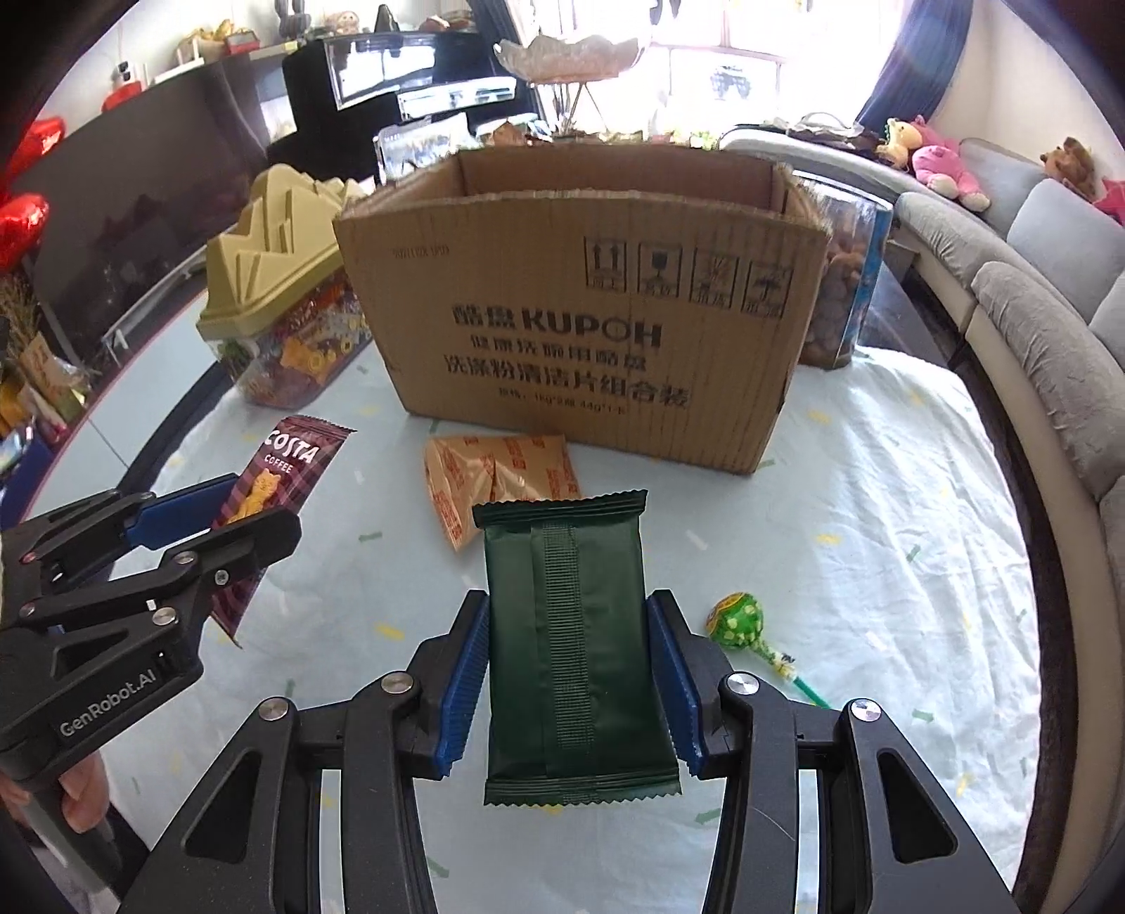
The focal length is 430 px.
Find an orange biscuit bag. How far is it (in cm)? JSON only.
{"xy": [491, 484], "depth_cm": 20.2}
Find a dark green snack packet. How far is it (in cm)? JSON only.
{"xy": [574, 646], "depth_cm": 10.2}
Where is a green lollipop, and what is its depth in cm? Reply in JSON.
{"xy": [739, 621], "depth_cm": 16.3}
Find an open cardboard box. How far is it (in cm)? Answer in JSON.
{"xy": [598, 301], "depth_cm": 17.1}
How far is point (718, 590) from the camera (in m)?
0.195
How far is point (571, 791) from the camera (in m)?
0.088
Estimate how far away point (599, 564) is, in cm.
11.1
